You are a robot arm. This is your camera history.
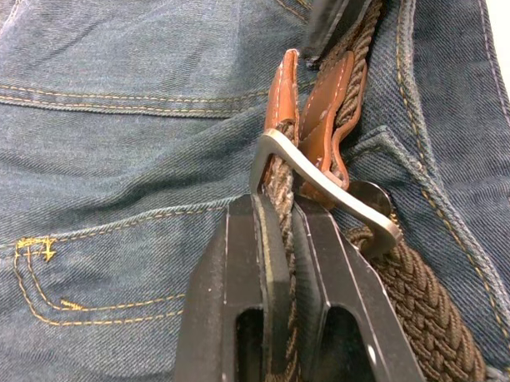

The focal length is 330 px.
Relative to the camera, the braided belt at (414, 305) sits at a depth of 8 cm.
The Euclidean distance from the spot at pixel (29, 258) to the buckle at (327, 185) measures 10 cm.
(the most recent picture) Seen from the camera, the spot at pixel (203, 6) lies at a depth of 14 cm.
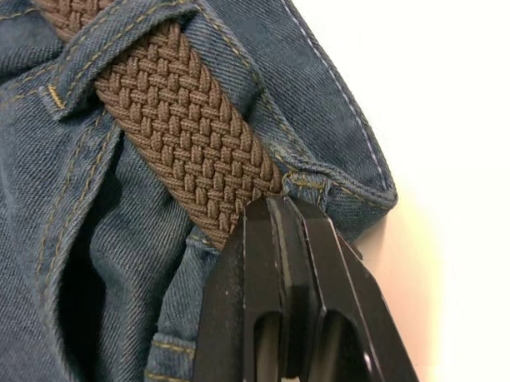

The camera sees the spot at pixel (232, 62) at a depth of 10 cm.
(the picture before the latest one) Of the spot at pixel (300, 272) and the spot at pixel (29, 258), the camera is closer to the spot at pixel (300, 272).
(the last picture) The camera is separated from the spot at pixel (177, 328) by 9 cm.
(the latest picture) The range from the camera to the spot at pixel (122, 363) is 9 cm.
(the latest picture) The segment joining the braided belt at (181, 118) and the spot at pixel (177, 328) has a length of 6 cm.
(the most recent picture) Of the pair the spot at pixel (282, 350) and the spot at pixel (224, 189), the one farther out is the spot at pixel (224, 189).
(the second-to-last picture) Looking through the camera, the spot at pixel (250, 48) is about 13 cm away.
